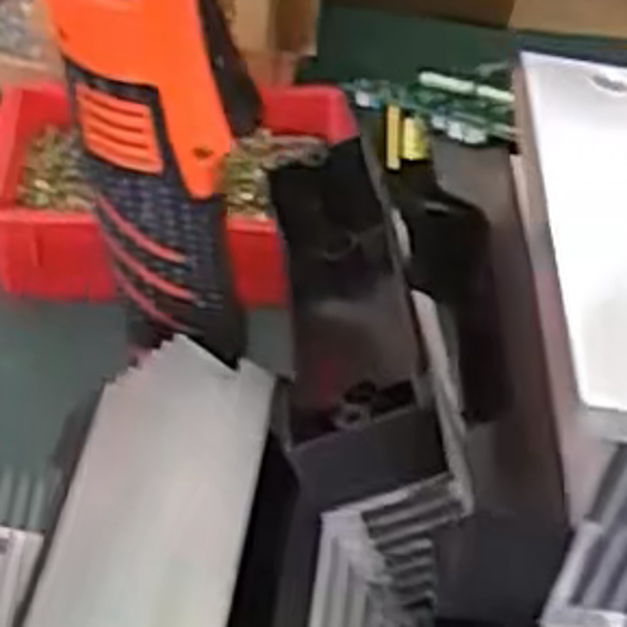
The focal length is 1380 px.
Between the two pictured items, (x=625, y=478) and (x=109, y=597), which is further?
(x=109, y=597)

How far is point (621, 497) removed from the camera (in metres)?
0.26

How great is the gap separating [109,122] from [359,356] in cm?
9.9

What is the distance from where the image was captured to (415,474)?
31.9 centimetres

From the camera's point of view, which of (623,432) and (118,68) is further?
(118,68)

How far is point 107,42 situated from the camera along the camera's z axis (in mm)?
367

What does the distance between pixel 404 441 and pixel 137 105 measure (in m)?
0.13

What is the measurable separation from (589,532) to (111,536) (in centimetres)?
14.1

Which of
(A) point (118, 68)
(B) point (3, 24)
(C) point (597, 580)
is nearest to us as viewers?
(C) point (597, 580)

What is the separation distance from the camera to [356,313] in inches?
15.59

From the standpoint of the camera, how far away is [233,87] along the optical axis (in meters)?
0.39

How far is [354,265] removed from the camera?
391mm

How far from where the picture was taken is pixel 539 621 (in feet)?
0.93

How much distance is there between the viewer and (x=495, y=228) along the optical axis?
0.34m

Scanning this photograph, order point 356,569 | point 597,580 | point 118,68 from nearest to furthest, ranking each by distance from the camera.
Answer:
1. point 597,580
2. point 356,569
3. point 118,68

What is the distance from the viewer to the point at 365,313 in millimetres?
396

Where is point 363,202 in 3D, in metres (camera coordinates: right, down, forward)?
(0.014, -0.032, 0.398)

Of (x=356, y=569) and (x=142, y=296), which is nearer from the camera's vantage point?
(x=356, y=569)

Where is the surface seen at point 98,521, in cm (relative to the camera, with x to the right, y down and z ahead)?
(-5.6, 5.5, 36.3)

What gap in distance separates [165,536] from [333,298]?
84mm

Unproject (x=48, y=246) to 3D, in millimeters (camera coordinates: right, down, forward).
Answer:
(-139, -35, 719)

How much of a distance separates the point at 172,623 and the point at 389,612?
5.3 cm

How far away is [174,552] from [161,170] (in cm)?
10.8
